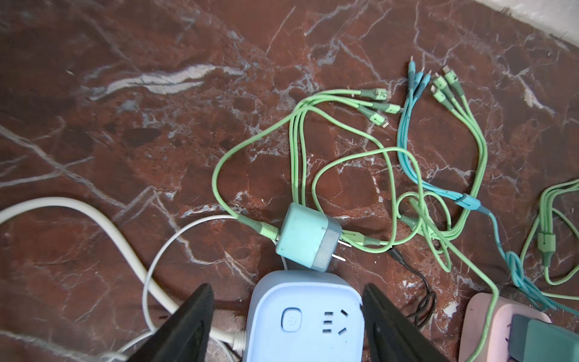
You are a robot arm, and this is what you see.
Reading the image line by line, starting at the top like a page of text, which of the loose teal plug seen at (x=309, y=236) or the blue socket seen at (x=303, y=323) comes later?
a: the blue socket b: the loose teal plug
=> a
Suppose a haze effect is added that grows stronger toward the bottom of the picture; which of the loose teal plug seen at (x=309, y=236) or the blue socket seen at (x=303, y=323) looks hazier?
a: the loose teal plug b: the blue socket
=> b
